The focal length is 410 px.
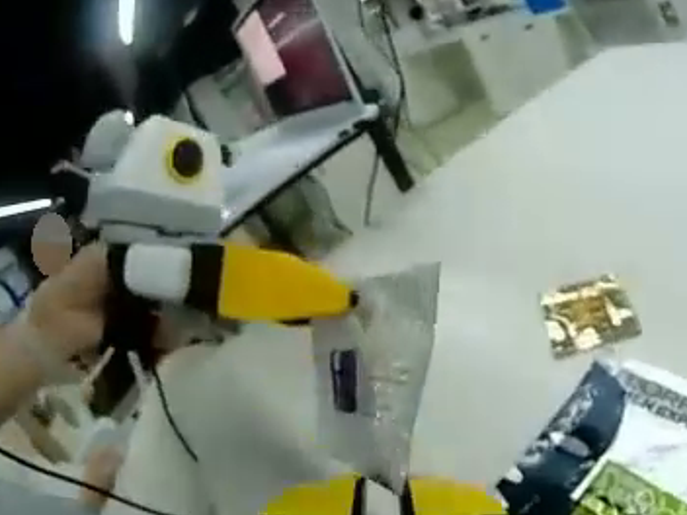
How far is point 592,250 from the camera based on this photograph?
29.6cm

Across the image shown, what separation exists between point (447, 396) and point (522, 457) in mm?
74

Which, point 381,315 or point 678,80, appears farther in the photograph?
point 678,80

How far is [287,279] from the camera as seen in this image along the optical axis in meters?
0.141

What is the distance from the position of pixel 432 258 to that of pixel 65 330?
33.3 centimetres

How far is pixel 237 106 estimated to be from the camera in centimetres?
482.4

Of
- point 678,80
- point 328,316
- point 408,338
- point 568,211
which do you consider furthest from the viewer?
point 678,80

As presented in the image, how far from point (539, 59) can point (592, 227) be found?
94.93 inches

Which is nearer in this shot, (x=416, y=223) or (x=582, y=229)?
(x=582, y=229)

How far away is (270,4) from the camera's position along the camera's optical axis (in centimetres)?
54.1

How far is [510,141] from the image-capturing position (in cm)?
56.8

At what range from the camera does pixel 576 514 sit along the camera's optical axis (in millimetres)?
146

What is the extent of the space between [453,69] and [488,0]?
1324 millimetres

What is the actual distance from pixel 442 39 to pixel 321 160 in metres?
3.013

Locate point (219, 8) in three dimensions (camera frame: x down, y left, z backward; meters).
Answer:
(-2.850, 1.467, -3.974)

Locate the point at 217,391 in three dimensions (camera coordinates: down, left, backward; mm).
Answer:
(141, 139, -417)

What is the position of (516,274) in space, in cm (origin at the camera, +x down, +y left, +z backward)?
(1.2, -14.4, -32.5)

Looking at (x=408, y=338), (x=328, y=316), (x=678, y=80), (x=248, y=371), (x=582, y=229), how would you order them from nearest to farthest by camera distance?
(x=408, y=338), (x=328, y=316), (x=582, y=229), (x=248, y=371), (x=678, y=80)

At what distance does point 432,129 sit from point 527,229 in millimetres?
3277

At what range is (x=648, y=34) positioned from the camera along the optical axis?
1.227 m

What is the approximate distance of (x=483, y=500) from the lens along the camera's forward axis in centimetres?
8.2

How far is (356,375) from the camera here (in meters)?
0.135

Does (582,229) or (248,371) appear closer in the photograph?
(582,229)
